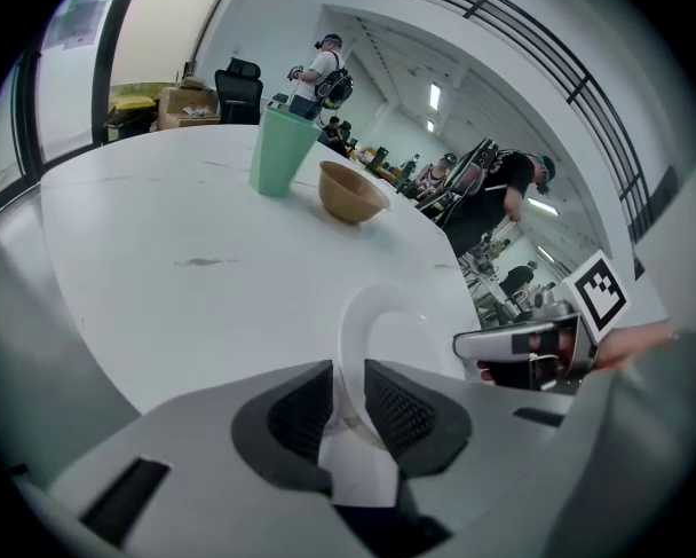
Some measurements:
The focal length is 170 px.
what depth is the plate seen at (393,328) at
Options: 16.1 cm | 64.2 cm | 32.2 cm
16.1 cm
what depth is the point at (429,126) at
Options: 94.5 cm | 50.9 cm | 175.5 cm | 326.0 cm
326.0 cm
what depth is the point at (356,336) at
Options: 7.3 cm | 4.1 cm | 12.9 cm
12.9 cm
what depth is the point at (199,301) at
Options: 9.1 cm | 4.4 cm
9.1 cm
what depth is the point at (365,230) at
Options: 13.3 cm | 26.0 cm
26.0 cm
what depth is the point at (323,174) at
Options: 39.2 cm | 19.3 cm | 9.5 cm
19.3 cm
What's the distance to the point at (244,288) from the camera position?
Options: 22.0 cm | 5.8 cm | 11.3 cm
11.3 cm
